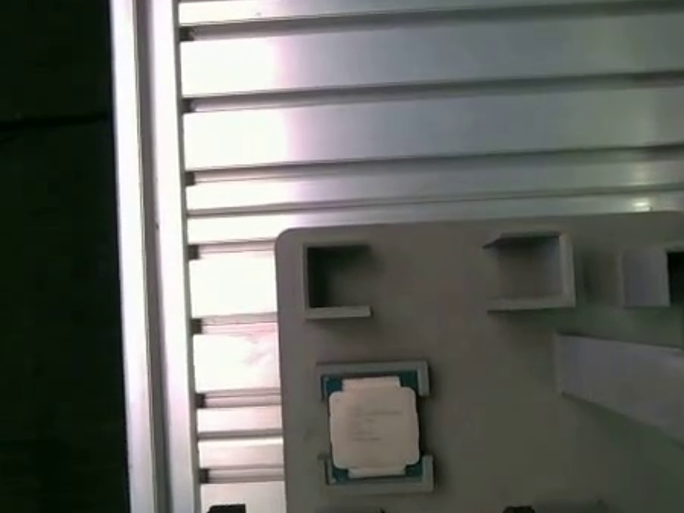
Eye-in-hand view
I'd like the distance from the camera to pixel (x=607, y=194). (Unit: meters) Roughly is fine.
0.32 m
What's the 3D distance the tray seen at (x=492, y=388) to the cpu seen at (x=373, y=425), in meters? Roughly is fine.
0.07 m
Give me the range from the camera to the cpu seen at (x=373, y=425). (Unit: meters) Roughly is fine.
0.29 m
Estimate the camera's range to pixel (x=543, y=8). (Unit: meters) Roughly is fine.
0.33 m
